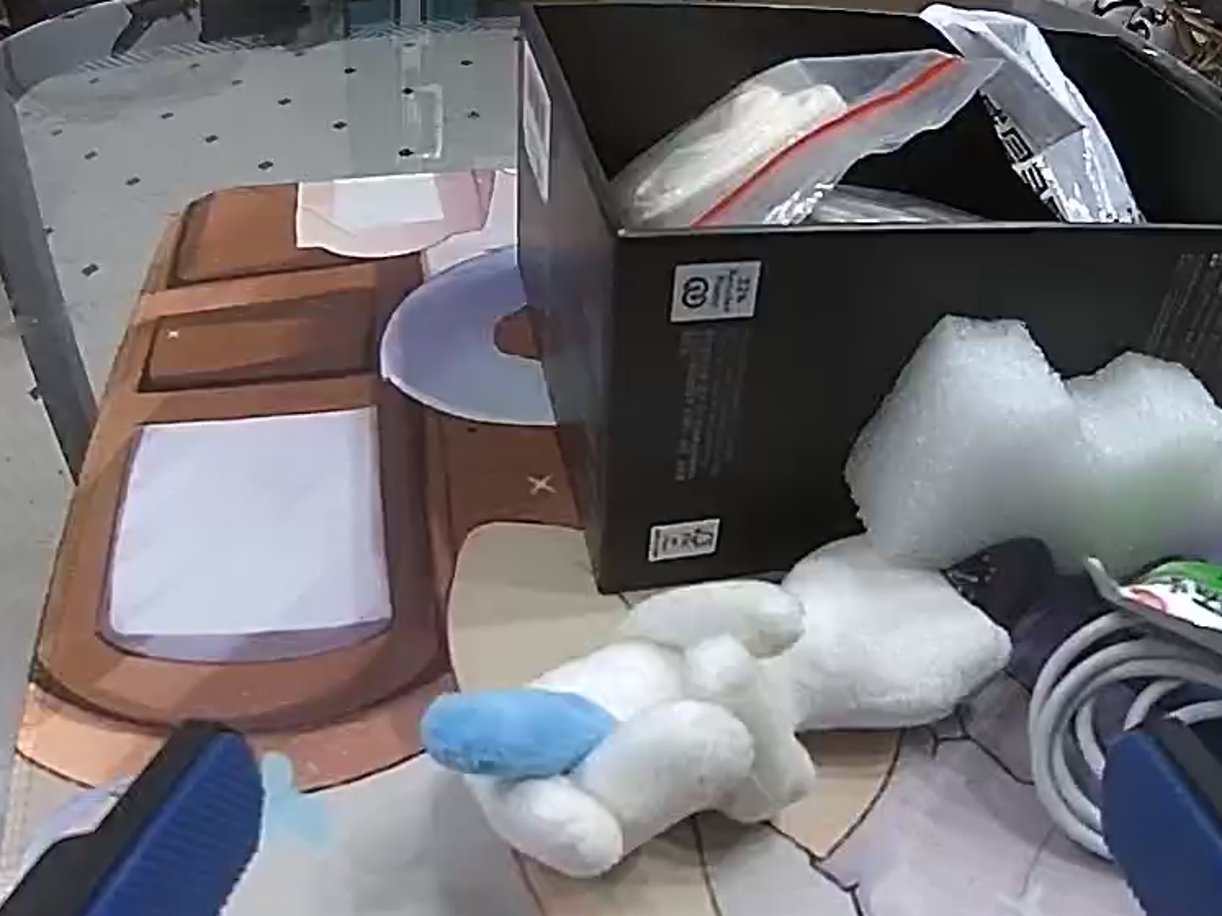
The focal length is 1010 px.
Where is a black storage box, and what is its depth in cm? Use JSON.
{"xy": [712, 370], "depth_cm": 15.5}
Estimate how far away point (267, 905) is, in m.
0.130
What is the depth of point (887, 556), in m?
0.167
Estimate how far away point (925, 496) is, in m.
0.160
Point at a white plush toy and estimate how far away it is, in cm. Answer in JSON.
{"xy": [686, 717], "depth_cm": 12.5}
